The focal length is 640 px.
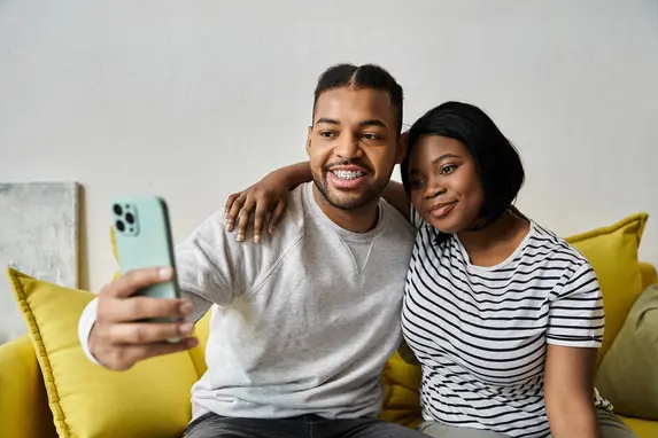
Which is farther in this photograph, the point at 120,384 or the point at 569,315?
the point at 120,384

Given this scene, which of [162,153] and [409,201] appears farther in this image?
[162,153]

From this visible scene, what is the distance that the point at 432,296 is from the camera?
50.1 inches

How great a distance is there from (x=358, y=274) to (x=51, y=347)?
0.74 meters

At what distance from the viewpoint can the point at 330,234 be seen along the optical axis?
129 centimetres

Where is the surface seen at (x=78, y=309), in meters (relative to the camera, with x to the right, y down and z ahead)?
(-0.61, 0.22, 1.53)

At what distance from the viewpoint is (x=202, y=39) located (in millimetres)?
1924

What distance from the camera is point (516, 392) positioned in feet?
4.09

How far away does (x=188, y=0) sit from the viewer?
6.28 ft

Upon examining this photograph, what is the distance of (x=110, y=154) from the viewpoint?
194 centimetres

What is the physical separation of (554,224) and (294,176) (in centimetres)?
101

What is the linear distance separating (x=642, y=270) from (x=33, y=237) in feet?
5.93

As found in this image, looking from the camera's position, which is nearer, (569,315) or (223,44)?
(569,315)

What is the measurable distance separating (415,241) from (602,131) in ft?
2.98

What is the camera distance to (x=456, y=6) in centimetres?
194

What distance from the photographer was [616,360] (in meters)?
1.62

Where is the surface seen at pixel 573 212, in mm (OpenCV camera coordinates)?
(765, -20, 1992)

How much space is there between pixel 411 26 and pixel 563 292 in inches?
42.8

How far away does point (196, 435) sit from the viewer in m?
1.17

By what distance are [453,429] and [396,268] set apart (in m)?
0.34

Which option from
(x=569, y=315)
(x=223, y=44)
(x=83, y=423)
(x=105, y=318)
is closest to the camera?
(x=105, y=318)

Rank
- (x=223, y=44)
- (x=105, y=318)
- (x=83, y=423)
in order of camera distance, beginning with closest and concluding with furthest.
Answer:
1. (x=105, y=318)
2. (x=83, y=423)
3. (x=223, y=44)

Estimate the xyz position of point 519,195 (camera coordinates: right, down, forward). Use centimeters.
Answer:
(60, -7, 200)
